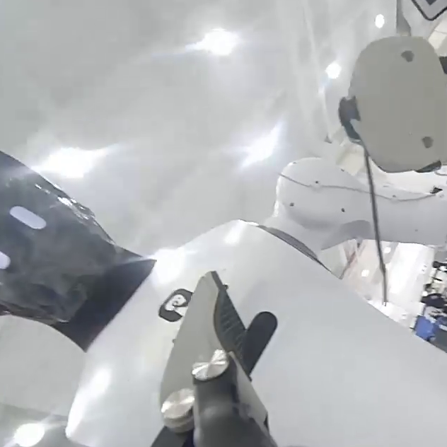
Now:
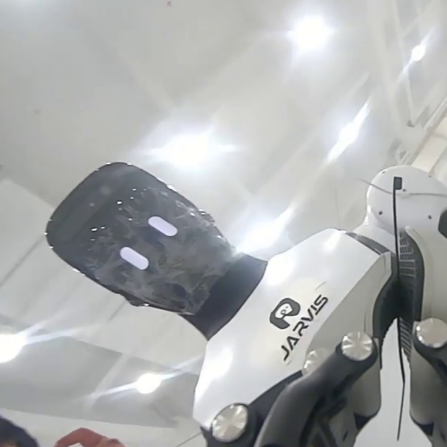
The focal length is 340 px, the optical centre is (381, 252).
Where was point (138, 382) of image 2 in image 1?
[17, 434]
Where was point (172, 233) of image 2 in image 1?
[40, 226]
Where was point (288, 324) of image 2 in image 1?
[181, 316]
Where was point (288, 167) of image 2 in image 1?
[196, 182]
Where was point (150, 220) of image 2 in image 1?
[12, 210]
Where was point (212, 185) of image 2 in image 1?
[105, 200]
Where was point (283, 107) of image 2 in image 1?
[190, 118]
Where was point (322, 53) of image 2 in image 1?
[232, 64]
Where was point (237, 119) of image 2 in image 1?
[135, 128]
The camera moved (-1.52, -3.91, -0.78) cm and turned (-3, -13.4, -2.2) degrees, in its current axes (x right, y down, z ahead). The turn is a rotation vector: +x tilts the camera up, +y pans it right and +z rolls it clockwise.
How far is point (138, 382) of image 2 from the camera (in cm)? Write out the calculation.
Same point in image 1: (17, 434)
Lens distortion: too large to triangulate
Depth by eye ≈ 419.7 cm
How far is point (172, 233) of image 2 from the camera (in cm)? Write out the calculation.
Same point in image 1: (40, 226)
Lens distortion: too large to triangulate
Depth by eye ≈ 45.0 cm
